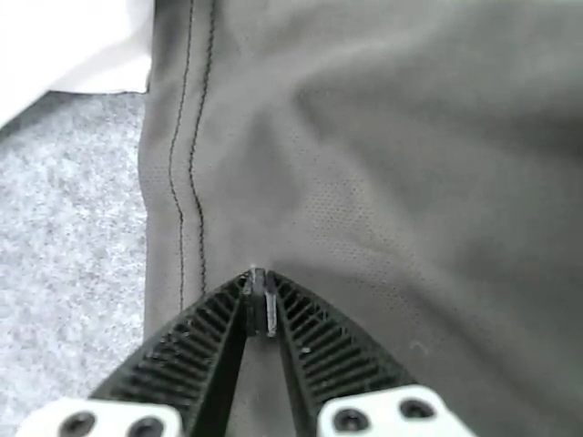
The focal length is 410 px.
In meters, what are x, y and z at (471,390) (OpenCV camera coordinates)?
(0.057, 0.053, 0.125)

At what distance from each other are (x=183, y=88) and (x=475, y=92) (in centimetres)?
9.3

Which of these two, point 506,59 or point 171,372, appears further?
point 506,59

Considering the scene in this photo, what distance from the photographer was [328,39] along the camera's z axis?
133 mm

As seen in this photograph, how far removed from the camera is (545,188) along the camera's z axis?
124 mm

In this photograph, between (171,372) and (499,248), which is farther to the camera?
(499,248)

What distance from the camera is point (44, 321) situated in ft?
0.470

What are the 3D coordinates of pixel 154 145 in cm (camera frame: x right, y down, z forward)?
(-4.3, -2.3, 14.1)

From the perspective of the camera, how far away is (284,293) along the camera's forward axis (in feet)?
0.406

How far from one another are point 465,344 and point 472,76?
8.1 centimetres

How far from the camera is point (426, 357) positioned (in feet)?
0.418

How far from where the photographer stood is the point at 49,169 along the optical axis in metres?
0.143

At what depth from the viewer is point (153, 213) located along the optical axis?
14.0 centimetres

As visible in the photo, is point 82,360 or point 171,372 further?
point 82,360

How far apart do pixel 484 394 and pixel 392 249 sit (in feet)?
0.165

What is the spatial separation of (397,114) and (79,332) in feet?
0.417

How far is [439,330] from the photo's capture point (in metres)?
0.127

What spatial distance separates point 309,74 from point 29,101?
9.3 centimetres

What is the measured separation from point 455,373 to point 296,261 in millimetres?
58

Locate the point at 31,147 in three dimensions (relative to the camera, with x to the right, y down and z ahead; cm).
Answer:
(-8.6, -2.3, 14.4)

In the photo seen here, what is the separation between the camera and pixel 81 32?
4.97 inches
